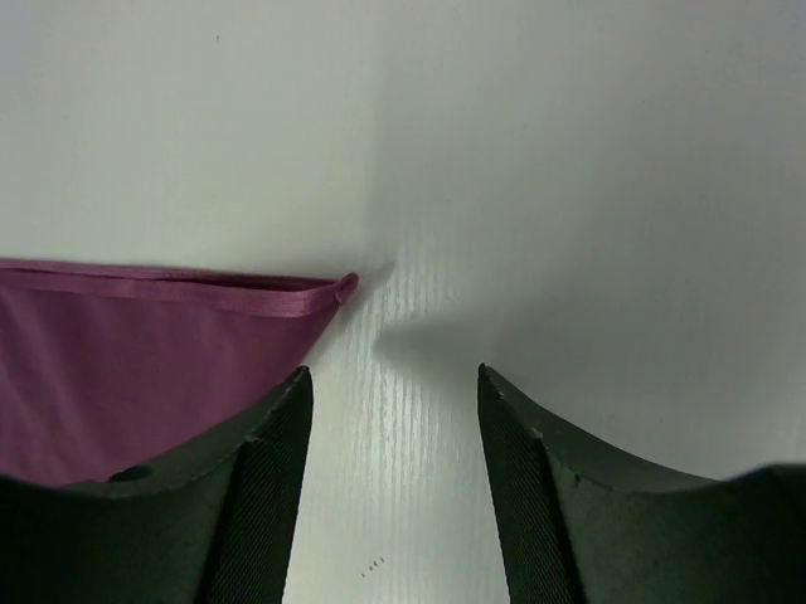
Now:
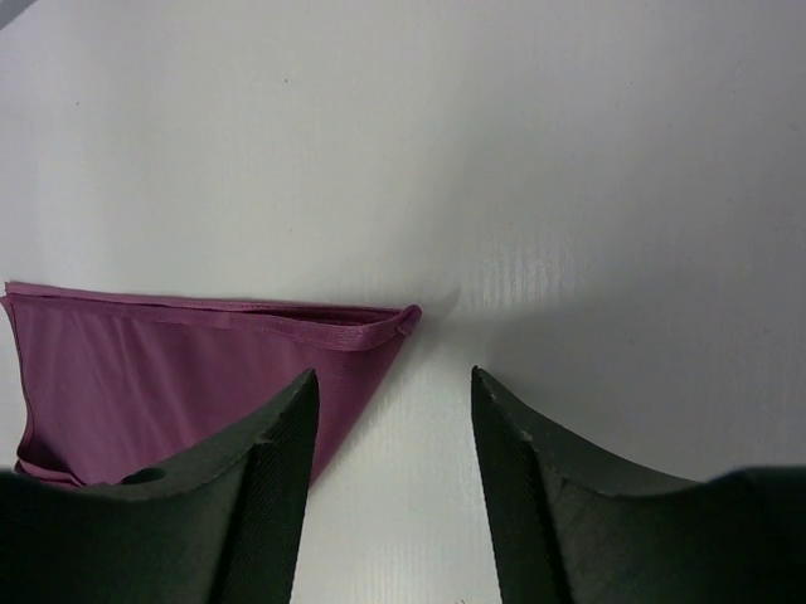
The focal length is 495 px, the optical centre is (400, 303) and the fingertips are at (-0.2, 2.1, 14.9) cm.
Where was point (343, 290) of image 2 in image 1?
[260, 258]
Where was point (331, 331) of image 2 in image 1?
[266, 297]
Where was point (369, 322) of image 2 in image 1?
[305, 288]
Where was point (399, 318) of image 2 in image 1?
[339, 286]
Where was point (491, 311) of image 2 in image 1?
[426, 283]
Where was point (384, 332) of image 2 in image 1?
[323, 299]
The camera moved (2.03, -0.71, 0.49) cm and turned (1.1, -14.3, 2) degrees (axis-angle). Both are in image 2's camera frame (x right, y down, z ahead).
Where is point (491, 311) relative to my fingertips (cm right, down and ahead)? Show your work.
In image 1: (426, 283)
Lens distortion: small
Without the rotation = (426, 283) rotated by (-1.1, 14.3, -2) degrees = (554, 289)
Parallax in x = 554 - 491 = 63 px
Pixels from centre = 554 - 400 = 154 px
Depth = (focal length · move right - pixels from centre · move ahead) / parallax = (495 · 2.03 - 154 · 0.49) / 63 = (1004.85 - 75.46) / 63 = 929.39 / 63 = 14.8 cm
Right of the camera = (x - centre x) · depth / focal length = (491 - 400) · 14.8 / 495 = 2.7 cm
Down from the camera = (y - centre y) · depth / focal length = (311 - 303) · 14.8 / 495 = 0.2 cm
From the fingertips = (right, down, depth) - fingertips = (2.7, 0.2, 14.8) - (-0.2, 2.1, 14.9) = (2.9, -1.9, -0.1) cm
Between the fingers? maybe
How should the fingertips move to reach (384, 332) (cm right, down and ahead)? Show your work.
In image 1: (323, 299)
Lens distortion: small
Without the rotation = (323, 299) rotated by (-1.1, 14.3, -2) degrees = (447, 309)
Parallax in x = 447 - 384 = 63 px
Pixels from centre = 447 - 400 = 47 px
Depth = (focal length · move right - pixels from centre · move ahead) / parallax = (495 · 2.03 - 47 · 0.49) / 63 = (1004.85 - 23.03) / 63 = 981.82 / 63 = 15.6 cm
Right of the camera = (x - centre x) · depth / focal length = (384 - 400) · 15.6 / 495 = -0.5 cm
Down from the camera = (y - centre y) · depth / focal length = (332 - 303) · 15.6 / 495 = 0.9 cm
From the fingertips = (right, down, depth) - fingertips = (-0.5, 0.9, 15.6) - (-0.2, 2.1, 14.9) = (-0.3, -1.2, 0.7) cm
Between the fingers? maybe
